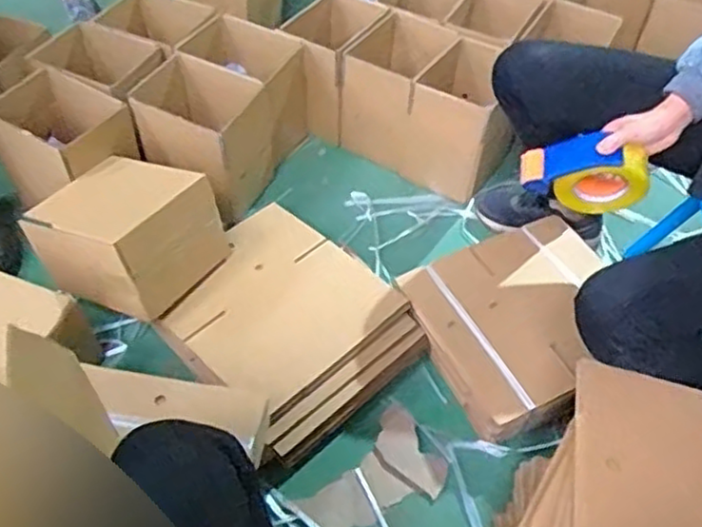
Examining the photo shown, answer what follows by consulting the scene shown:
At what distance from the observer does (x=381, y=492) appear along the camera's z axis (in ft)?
3.352

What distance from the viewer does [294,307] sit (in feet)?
3.737

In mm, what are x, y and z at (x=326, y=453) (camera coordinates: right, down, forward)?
(-37, 287, 1042)

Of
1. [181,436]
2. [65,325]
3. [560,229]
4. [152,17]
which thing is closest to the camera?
[181,436]

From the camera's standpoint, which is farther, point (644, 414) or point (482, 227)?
point (482, 227)

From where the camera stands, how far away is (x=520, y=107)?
107.7 cm

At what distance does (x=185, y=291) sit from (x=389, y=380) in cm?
35.7

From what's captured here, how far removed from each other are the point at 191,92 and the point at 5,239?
440mm

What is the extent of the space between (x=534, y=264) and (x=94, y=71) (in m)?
0.936

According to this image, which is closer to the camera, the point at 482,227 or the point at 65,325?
the point at 65,325

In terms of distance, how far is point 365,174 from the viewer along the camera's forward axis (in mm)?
1460

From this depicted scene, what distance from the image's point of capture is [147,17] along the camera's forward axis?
4.842 ft

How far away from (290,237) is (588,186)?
51.5cm

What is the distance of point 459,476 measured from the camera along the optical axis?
1.034 m

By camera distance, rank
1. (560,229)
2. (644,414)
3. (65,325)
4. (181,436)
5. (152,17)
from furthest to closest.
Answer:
(152,17) → (560,229) → (65,325) → (644,414) → (181,436)

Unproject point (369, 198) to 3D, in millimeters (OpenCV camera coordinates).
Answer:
(38, -134, 1416)

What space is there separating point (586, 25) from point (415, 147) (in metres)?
0.450

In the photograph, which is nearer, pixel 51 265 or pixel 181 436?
pixel 181 436

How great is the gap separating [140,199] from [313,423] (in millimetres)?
442

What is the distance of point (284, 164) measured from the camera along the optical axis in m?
1.450

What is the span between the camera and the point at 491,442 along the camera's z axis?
1052 millimetres

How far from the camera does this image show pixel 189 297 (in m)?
1.138

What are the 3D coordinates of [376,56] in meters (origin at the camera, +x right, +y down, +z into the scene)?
(0.053, -0.436, 1.451)
